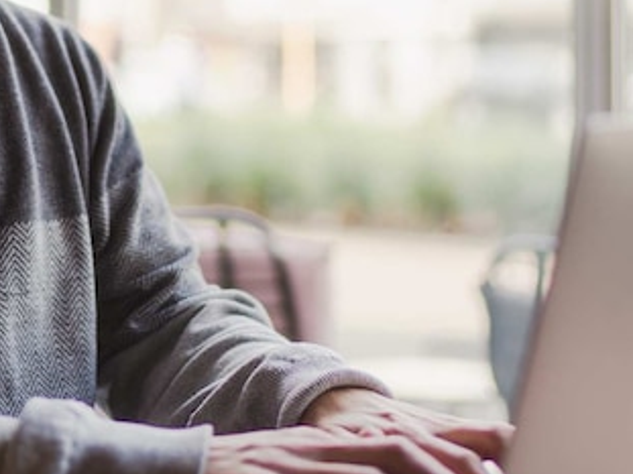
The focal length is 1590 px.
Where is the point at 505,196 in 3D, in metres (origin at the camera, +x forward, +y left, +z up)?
(3.01, -0.35, 0.08)

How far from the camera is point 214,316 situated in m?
1.50

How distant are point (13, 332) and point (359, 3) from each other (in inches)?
68.5

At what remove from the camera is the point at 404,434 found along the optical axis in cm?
105

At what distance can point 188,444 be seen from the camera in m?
0.97

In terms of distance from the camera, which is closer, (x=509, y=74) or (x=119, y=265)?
(x=119, y=265)

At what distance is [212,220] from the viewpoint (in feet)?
9.78

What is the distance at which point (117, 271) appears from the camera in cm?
161

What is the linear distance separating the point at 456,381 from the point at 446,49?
2.08 ft

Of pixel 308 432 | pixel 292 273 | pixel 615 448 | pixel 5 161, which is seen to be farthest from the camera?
pixel 292 273

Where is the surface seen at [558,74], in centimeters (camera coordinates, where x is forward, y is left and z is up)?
(280, -41, 28)

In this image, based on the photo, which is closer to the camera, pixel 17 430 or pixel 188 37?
pixel 17 430

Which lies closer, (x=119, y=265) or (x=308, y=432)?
(x=308, y=432)

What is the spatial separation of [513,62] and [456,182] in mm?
283

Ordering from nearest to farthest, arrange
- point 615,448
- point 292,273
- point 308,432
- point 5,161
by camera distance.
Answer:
point 615,448 → point 308,432 → point 5,161 → point 292,273

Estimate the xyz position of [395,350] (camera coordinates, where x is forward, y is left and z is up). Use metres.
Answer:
(3.21, -0.15, -0.22)

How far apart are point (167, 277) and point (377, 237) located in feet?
5.25

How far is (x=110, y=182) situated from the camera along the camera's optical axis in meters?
1.66

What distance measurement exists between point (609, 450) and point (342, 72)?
2323 millimetres

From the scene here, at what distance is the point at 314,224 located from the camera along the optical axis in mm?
3213

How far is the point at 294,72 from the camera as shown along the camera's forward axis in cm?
319

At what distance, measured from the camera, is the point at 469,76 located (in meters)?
3.01

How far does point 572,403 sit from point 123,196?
0.91 m
